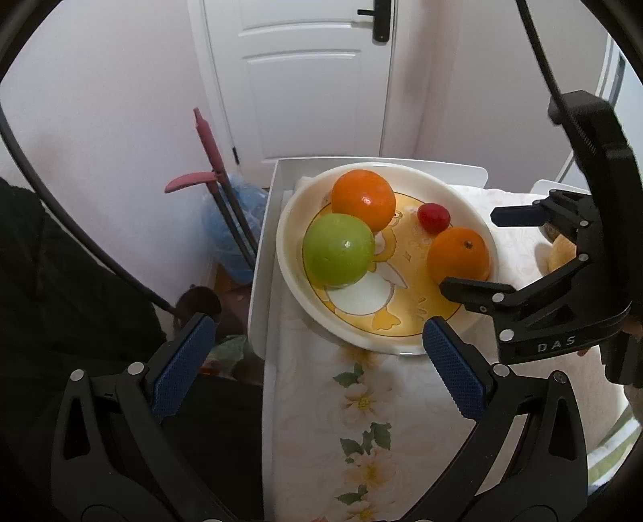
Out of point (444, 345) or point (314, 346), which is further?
point (314, 346)

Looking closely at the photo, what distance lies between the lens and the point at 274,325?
0.610 feet

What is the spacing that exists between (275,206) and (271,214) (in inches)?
0.70

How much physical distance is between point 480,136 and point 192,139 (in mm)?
1040

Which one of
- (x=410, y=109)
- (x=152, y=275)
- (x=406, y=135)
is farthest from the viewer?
(x=406, y=135)

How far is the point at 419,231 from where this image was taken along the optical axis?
0.236m

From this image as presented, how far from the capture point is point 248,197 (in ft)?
2.577

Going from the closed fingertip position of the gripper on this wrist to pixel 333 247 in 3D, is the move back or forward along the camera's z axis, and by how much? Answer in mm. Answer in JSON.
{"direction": "forward", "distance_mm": 39}

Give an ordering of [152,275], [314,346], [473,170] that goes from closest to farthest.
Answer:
1. [314,346]
2. [473,170]
3. [152,275]

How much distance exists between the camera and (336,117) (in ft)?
3.409

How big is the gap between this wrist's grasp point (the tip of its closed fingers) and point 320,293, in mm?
64

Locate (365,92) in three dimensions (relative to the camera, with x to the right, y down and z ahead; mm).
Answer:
(203, -676, 926)

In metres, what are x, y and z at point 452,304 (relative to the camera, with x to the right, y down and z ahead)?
(0.113, 0.050, 0.185)

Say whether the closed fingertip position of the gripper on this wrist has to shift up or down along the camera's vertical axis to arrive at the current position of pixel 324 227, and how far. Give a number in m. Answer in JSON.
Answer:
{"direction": "up", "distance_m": 0.048}

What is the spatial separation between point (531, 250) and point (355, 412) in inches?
10.82

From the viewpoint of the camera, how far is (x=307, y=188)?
22.8cm

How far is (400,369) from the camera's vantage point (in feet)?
0.535

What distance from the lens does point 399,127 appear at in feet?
3.485

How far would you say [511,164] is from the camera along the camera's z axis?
48.3 cm

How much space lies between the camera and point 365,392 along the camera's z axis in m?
0.153

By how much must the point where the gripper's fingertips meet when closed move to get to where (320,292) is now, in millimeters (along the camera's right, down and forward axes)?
(1, 3, 64)

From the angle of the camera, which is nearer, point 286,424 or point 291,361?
point 286,424

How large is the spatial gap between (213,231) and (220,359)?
0.424 metres

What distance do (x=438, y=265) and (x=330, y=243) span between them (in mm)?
88

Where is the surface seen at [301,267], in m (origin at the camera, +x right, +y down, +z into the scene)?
(-0.015, 0.017, 0.200)

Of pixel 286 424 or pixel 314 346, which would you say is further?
pixel 314 346

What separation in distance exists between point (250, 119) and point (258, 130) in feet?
0.233
